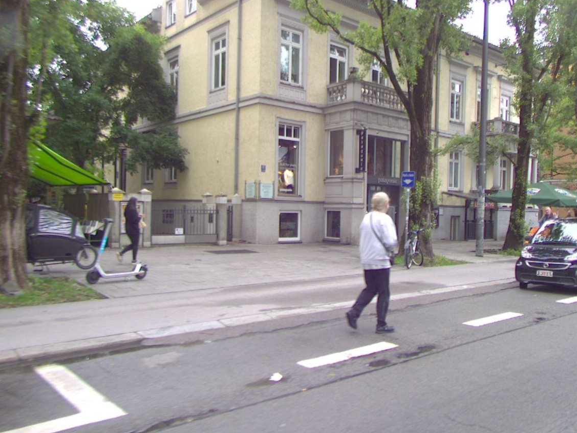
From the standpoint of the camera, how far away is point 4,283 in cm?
803

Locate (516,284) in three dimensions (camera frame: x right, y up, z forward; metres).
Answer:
(5.03, -1.45, 11.24)

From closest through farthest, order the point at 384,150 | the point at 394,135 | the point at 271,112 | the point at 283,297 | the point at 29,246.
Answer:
the point at 283,297 → the point at 29,246 → the point at 271,112 → the point at 394,135 → the point at 384,150

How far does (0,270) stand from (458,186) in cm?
2494

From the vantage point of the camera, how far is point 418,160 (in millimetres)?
15460

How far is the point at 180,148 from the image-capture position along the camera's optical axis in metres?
22.9

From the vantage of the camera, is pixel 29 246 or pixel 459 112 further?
pixel 459 112

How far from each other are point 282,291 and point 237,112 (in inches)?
489

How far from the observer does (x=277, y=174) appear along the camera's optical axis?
20.0 metres

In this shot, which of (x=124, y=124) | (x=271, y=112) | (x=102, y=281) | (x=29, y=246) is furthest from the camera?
(x=124, y=124)

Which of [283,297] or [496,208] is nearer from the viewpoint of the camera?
[283,297]

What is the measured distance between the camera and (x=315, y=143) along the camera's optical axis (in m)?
21.4

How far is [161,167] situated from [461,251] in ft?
49.7

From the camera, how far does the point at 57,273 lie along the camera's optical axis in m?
10.4

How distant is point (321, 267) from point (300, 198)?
8.26 m

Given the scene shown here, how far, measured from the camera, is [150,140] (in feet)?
75.0

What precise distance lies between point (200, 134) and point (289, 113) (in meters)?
4.71

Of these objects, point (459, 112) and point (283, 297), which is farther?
point (459, 112)

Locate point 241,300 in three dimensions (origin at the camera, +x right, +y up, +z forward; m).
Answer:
(-0.78, -1.33, 8.35)

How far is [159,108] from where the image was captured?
24365 mm

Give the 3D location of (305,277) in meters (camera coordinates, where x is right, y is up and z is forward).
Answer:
(0.37, -1.29, 11.12)

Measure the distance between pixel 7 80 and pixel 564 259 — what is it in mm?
10491

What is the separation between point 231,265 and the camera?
12607 millimetres
